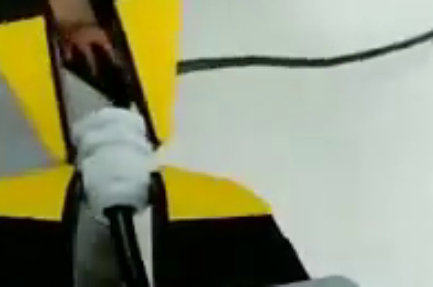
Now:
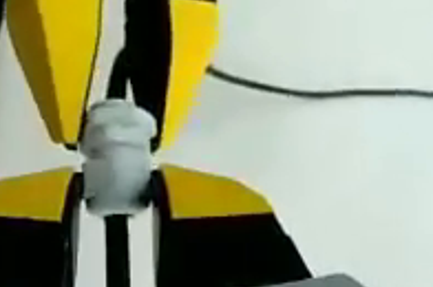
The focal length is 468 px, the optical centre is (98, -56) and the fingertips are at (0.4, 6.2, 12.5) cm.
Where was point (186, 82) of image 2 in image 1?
[161, 71]
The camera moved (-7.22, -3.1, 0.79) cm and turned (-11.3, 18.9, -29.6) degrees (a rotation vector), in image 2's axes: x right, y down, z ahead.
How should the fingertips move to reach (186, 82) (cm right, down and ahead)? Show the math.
Same point in image 1: (161, 71)
Lens distortion: small
With the camera's turn undone = (161, 71) rotated by (11.3, -18.9, 29.6) degrees = (-36, -44)
Disparity in x = -36 - 186 = -222 px
Pixels from centre = -36 - 98 = -134 px
Depth = (focal length * move right - pixels from centre * move ahead) / disparity = (468 * (-7.22) - (-134) * 0.79) / (-222) = (-3378.96 - (-105.86)) / (-222) = -3273.1 / (-222) = 14.7 cm
Right of the camera ≈ 2.9 cm
Down from the camera ≈ 4.5 cm
From the fingertips = (right, down, depth) - fingertips = (2.9, 4.5, 14.7) - (0.4, 6.2, 12.5) = (2.5, -1.7, 2.2) cm
If I closed now, would that point be between the fingertips? no
